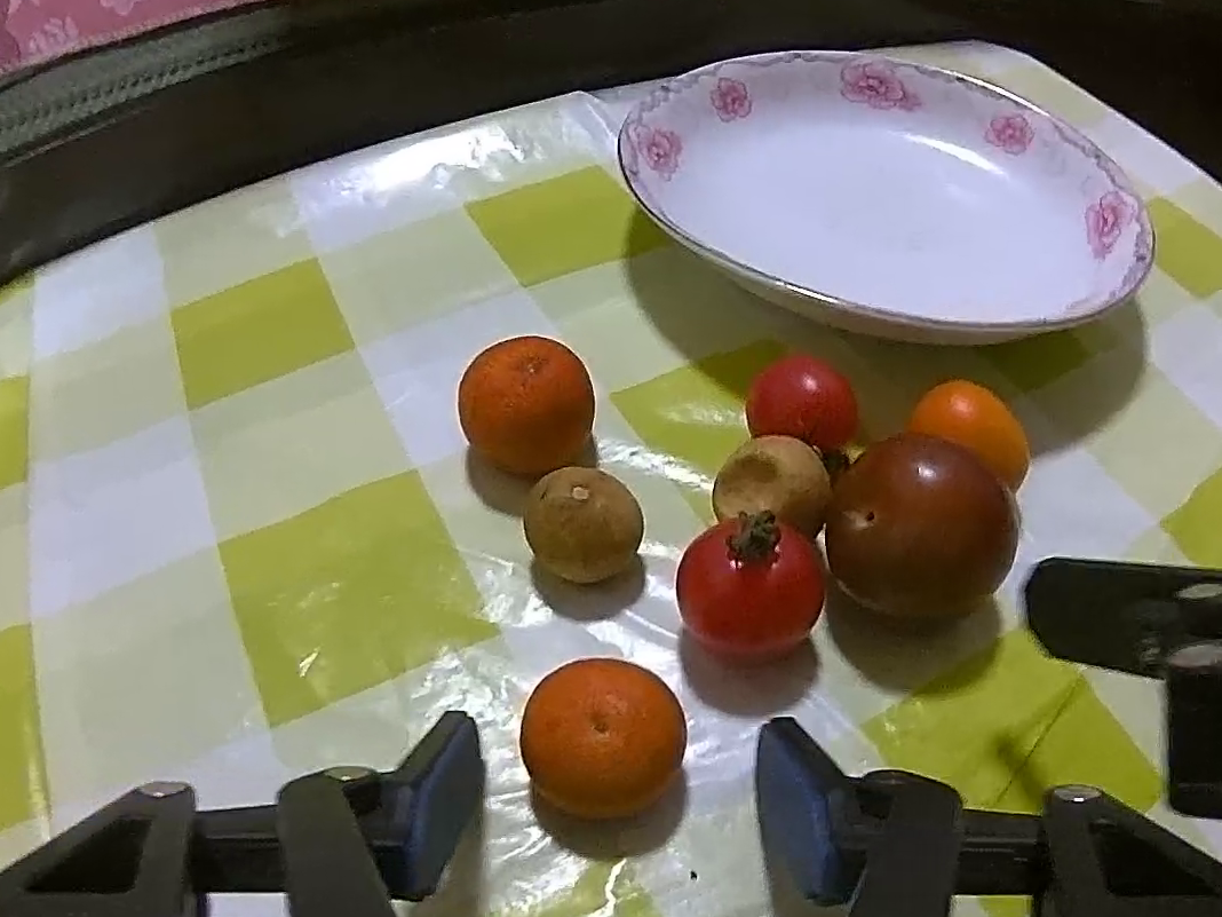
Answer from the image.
### in the image, relative to the tangerine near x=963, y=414, is the red tomato near x=747, y=585 left or right?
left

### The plate near x=869, y=191 stays put while the orange near x=601, y=729 is moved to it. Is that move closer to the camera or farther from the camera?
farther

### The orange near x=601, y=729 stays put; if you carried the plate near x=869, y=191 there, would you move it right or left across the image?
left

### If the red tomato near x=747, y=585 stays put, does the plate near x=869, y=191 need a nudge closer to the camera or farther from the camera to meet it?
closer

### I'm curious, is the orange near x=601, y=729 wider than 2 cm?
yes

